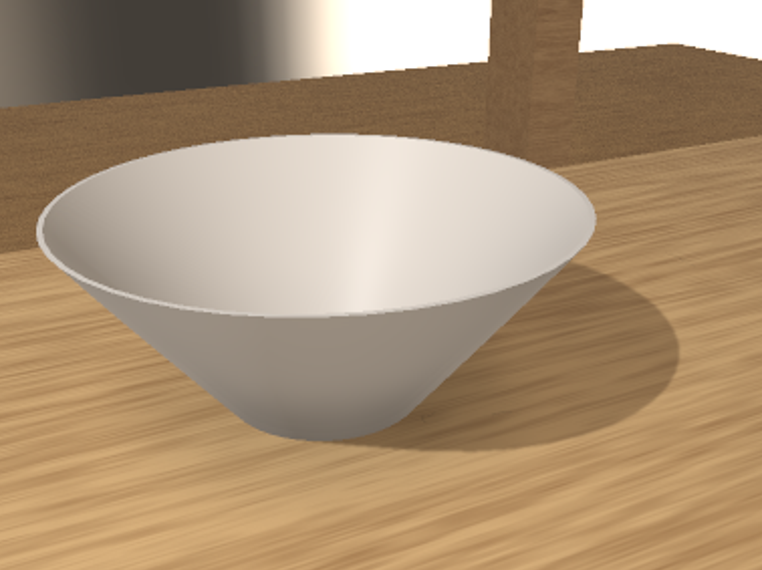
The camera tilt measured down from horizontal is 24 deg.
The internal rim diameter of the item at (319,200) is 7.6 in.
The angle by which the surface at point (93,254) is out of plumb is 37 deg.
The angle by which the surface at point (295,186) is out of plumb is 37 deg.
